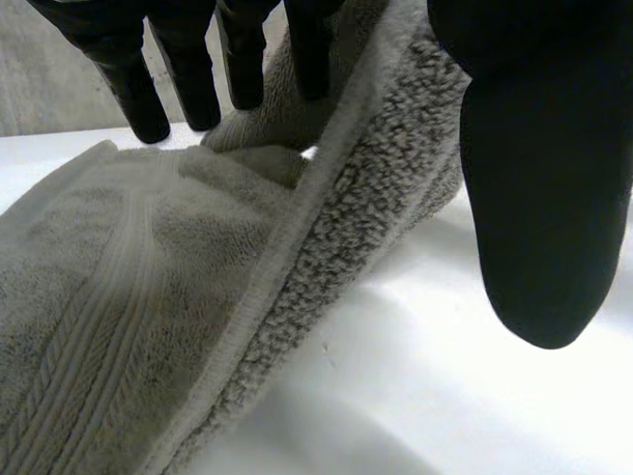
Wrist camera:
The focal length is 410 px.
The photo places pixel (619,399) at a depth of 24.9 centimetres.
From the viewpoint of this photo, pixel (502,472) is 20.7 centimetres away.
The depth of pixel (372,459) is 20.8 centimetres.
Between pixel (2,115) and pixel (357,394), the one lying at greater depth is pixel (2,115).
The depth of pixel (420,283) is 34.4 centimetres.
By my estimate, pixel (75,59) is 55.3 centimetres from the camera.
